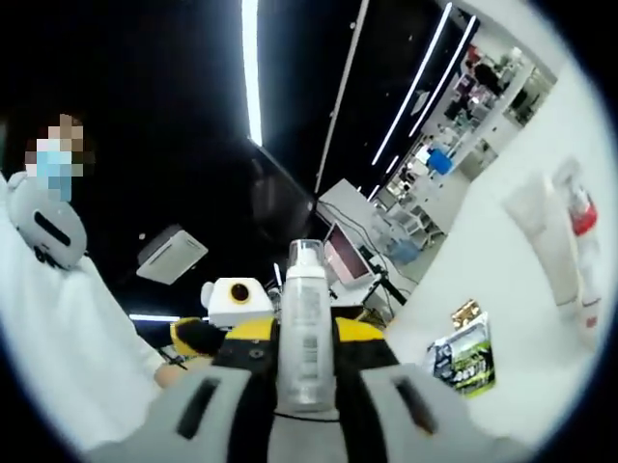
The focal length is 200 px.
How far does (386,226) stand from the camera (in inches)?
150.14

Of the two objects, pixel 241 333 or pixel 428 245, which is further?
pixel 428 245

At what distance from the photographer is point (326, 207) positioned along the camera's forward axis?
4.93m

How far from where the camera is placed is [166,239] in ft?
6.54

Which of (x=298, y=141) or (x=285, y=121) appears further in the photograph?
(x=298, y=141)

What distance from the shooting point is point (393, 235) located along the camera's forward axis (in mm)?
3730

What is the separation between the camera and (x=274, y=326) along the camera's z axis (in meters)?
0.10

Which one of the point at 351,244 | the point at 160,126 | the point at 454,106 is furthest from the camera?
the point at 454,106

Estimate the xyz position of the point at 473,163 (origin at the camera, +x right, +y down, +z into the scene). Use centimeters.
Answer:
(262.0, -105.2, 225.6)

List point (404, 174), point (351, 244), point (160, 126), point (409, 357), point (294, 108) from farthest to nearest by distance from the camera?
point (404, 174)
point (294, 108)
point (160, 126)
point (351, 244)
point (409, 357)

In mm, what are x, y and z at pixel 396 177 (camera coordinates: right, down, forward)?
(2568, -1508, 5316)

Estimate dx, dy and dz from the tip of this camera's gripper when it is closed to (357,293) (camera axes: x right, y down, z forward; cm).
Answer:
(17.4, 17.9, 57.6)

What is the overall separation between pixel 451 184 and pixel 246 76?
103.91 inches

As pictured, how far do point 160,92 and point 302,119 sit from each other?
1.97 m

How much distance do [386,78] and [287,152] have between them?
2529 mm

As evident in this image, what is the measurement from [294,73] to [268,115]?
0.62 m

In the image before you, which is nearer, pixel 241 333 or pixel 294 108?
pixel 241 333

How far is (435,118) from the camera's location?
13.938ft

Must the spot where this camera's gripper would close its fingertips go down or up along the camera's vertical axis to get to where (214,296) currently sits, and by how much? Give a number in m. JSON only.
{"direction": "down", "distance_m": 0.022}

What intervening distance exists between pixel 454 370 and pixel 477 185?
95.6 centimetres

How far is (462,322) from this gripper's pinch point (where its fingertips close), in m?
0.34

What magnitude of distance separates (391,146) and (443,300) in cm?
592.6

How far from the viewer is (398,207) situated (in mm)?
3364

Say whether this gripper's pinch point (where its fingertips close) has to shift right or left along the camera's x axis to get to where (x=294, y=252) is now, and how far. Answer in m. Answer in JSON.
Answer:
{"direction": "left", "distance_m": 0.020}

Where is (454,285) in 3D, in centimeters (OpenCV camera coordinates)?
(37.9, 14.2, 40.8)

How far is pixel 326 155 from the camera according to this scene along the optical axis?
153.33 inches

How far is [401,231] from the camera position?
11.444ft
